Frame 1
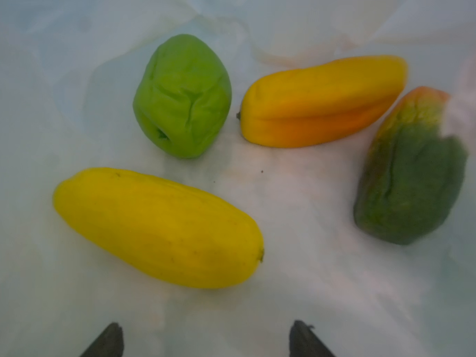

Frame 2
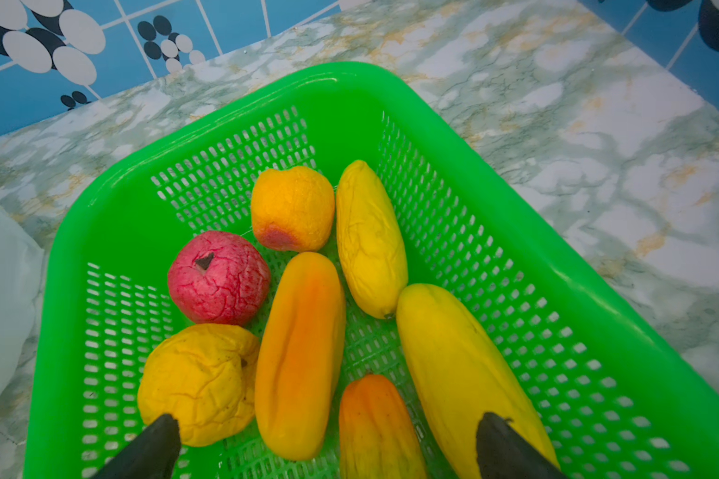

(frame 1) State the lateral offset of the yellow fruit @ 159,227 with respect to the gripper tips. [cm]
The left-right offset of the yellow fruit @ 159,227 with respect to the end effector is 2.2 centimeters to the left.
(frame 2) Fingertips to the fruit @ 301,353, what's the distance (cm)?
From the fingertips, the distance to the fruit @ 301,353 comes to 9.3 centimeters.
